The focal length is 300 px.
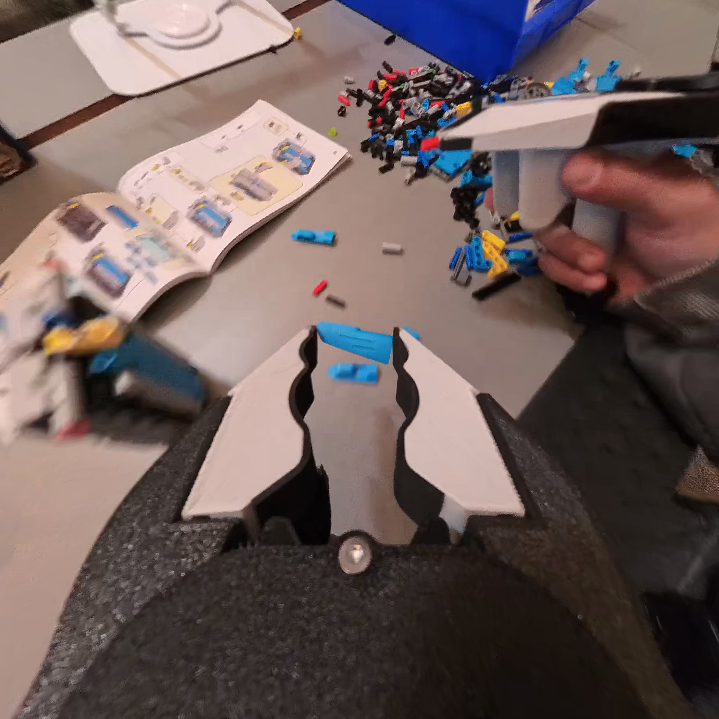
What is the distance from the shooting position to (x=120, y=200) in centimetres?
26.9

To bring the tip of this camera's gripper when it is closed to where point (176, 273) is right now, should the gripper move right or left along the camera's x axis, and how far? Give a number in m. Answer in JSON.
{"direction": "left", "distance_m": 0.142}

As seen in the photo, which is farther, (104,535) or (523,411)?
(523,411)

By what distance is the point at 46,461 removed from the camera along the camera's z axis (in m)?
0.20

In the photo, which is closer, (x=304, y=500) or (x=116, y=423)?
(x=304, y=500)

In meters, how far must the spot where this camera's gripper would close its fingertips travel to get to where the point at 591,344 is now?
0.20

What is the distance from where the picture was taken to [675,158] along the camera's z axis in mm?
157

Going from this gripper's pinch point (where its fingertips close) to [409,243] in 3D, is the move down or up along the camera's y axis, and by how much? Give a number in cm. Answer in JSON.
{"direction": "up", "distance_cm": 9.1}

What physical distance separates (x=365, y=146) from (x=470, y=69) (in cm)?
17.9

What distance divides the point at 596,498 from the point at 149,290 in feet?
1.12

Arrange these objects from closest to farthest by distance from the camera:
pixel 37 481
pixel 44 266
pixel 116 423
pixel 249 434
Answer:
pixel 249 434 < pixel 116 423 < pixel 37 481 < pixel 44 266

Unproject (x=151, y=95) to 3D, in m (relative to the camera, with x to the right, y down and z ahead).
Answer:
(-0.226, -0.286, 0.327)

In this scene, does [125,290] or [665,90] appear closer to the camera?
[665,90]

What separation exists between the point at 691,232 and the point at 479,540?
0.21m

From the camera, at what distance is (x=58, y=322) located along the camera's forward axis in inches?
4.70

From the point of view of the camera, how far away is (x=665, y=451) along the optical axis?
20.3 centimetres

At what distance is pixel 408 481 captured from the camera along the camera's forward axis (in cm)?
7.2

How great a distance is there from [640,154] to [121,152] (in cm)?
41.8

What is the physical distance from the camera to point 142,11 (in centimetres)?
36.2

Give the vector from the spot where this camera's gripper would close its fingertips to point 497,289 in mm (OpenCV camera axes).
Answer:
(118, -46, 107)

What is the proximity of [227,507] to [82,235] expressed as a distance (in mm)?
295

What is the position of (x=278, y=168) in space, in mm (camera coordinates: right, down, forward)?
(-79, -187, 295)

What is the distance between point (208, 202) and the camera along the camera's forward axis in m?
0.27

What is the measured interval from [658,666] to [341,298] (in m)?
0.24

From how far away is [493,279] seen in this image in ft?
0.88

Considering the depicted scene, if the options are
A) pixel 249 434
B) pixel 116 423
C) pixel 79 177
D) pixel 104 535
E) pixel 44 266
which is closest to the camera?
pixel 104 535

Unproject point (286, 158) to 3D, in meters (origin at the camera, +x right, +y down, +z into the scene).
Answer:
(-0.072, -0.200, 0.300)
